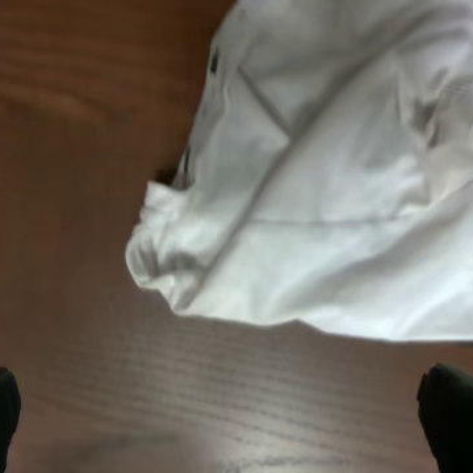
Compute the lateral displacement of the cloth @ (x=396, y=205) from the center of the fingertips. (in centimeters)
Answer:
right by 10 cm
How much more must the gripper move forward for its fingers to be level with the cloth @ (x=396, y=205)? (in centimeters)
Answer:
15 cm
